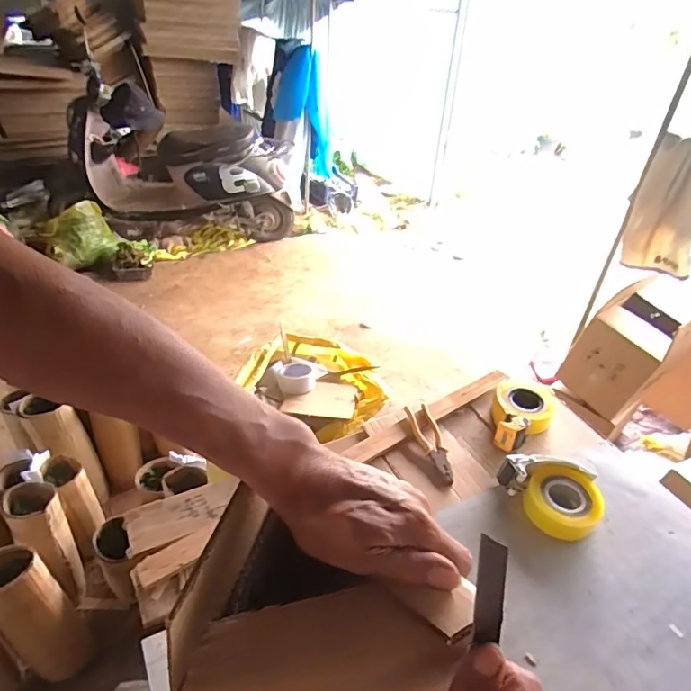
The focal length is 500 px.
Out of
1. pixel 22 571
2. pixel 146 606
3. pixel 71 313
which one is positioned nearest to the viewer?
pixel 71 313

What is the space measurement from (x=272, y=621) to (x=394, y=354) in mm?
2208

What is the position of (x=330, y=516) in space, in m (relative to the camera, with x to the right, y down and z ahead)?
(-0.009, 0.108, 0.315)

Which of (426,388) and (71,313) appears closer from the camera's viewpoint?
(71,313)

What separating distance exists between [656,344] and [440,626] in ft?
5.110

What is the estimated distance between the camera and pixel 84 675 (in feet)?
4.262

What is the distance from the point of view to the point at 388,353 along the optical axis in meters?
2.514

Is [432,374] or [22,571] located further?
[432,374]

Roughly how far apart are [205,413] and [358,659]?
0.552 feet

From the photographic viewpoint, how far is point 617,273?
1.670 meters

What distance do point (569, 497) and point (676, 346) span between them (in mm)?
956

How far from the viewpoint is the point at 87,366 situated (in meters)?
0.272

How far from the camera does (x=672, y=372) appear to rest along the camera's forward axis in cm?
225.7

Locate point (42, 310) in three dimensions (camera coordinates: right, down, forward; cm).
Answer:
(-16.1, -1.8, 26.6)

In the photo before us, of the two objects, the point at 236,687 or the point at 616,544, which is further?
the point at 616,544

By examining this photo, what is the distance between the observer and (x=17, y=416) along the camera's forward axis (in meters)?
1.434

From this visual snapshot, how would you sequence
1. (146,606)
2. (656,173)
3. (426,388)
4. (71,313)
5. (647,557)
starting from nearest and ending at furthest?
(71,313) → (146,606) → (647,557) → (656,173) → (426,388)

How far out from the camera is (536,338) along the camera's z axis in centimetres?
256.8

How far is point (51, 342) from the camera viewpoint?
0.882 ft

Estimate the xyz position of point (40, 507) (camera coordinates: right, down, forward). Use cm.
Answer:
(-78.6, 41.7, 127.8)

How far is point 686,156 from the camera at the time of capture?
139.9 cm

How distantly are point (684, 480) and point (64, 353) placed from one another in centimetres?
182.2

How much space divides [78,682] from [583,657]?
125.6 cm
